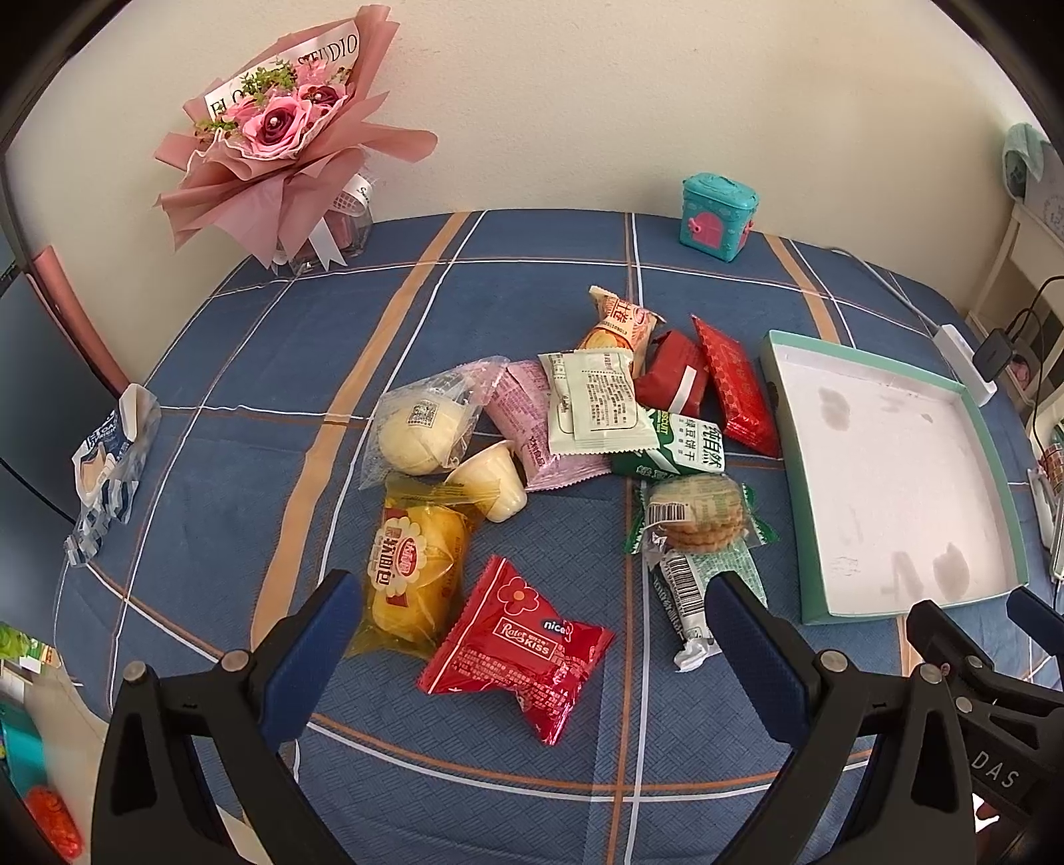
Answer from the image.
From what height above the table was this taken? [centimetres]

23

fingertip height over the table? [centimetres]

10

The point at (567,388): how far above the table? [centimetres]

4

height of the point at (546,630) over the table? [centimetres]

4

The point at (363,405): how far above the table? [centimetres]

0

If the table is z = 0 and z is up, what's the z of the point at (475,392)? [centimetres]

5

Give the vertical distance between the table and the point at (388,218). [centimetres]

0

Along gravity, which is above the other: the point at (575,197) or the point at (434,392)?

point at (434,392)

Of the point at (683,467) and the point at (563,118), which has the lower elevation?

point at (683,467)

